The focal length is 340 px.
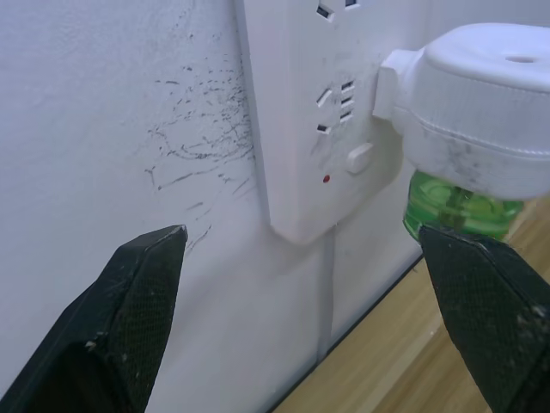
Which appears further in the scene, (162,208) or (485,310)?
(162,208)

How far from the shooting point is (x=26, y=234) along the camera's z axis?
0.104 metres

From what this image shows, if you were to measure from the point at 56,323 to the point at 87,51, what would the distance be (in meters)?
0.073

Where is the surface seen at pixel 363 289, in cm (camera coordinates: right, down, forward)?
(8.3, 7.7, 31.1)

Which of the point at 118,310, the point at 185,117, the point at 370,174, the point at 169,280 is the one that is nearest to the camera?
the point at 118,310

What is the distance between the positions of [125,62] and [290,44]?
0.053 m

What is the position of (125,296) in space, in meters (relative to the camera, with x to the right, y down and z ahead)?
(-0.029, 0.017, 0.065)

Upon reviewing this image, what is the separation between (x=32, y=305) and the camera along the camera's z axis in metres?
0.115

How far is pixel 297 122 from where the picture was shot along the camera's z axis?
0.133 metres

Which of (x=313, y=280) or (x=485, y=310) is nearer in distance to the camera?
(x=485, y=310)

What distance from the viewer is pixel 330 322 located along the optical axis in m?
0.294

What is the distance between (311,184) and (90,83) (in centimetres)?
9.5

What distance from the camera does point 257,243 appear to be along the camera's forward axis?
0.175 meters

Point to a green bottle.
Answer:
(459, 210)

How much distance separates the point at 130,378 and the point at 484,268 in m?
0.076

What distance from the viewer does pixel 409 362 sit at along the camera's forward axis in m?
0.309

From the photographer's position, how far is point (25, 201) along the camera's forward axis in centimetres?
10.0

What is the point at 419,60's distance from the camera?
0.417ft
